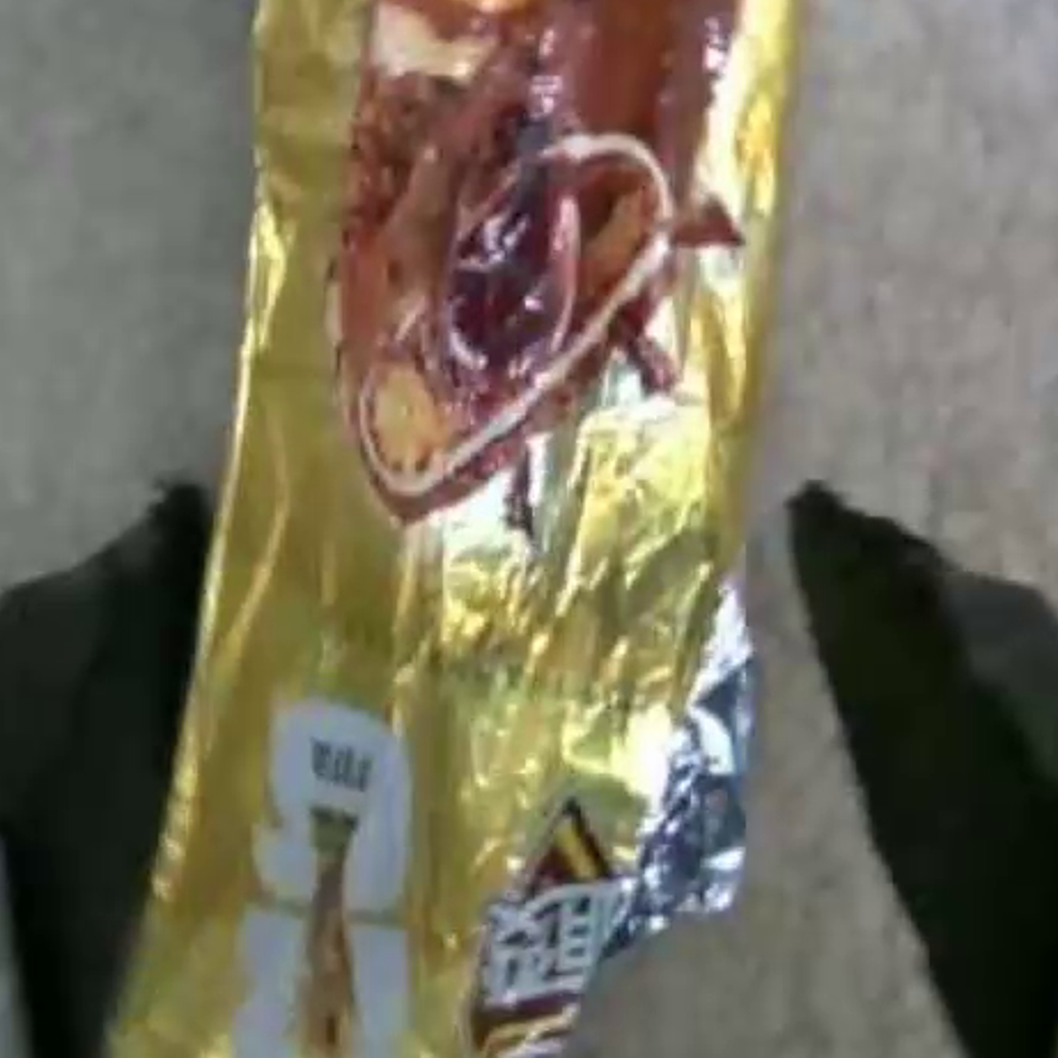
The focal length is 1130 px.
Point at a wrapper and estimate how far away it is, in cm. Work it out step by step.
Location: (471, 701)
Edge pixels: (229, 472), (740, 544)
Apparent span = √((740 − 229)² + (544 − 472)²) = 516 px
Physical span ≈ 5.8 cm
Distance = focal length × physical span ÷ apparent span = 1130 × 5.8 ÷ 516 = 12.7 cm
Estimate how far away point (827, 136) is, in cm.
15.2
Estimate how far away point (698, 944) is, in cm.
14.3
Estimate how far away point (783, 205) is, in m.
0.150
